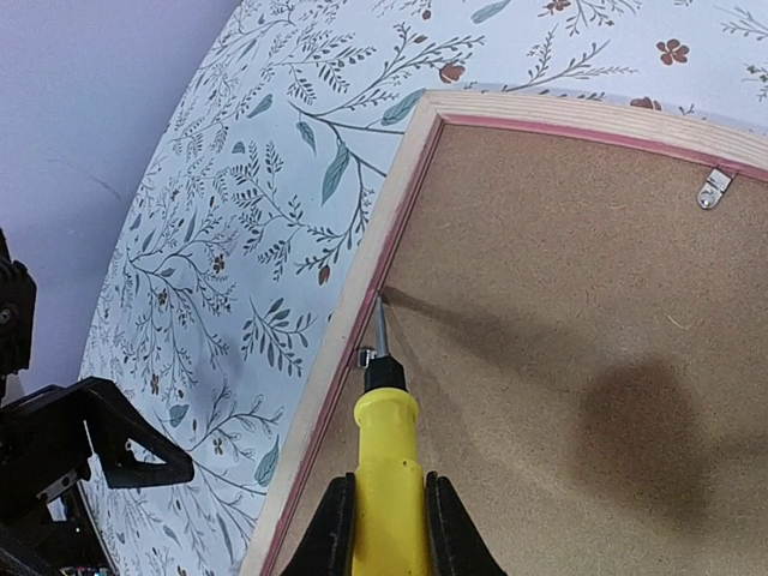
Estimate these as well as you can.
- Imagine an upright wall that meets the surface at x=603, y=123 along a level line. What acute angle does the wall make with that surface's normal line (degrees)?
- 6 degrees
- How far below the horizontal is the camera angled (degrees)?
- 52 degrees
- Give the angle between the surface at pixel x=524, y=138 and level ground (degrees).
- 0 degrees
